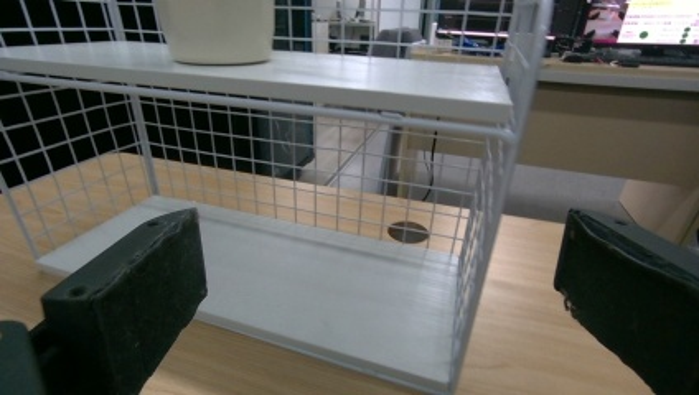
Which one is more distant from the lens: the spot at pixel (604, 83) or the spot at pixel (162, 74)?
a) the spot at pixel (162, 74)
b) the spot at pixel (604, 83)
b) the spot at pixel (604, 83)
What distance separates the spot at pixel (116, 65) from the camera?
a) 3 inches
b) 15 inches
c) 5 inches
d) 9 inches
d) 9 inches
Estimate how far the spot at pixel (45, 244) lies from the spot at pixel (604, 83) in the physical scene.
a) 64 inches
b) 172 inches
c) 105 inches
a) 64 inches
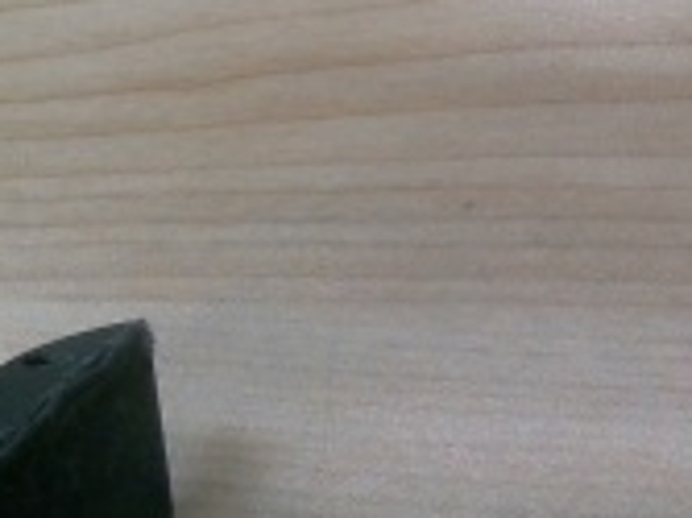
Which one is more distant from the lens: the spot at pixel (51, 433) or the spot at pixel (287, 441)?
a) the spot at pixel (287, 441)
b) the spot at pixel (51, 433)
a) the spot at pixel (287, 441)
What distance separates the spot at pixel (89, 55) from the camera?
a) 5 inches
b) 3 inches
a) 5 inches
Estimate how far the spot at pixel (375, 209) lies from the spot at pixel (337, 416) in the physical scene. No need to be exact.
1 inch.
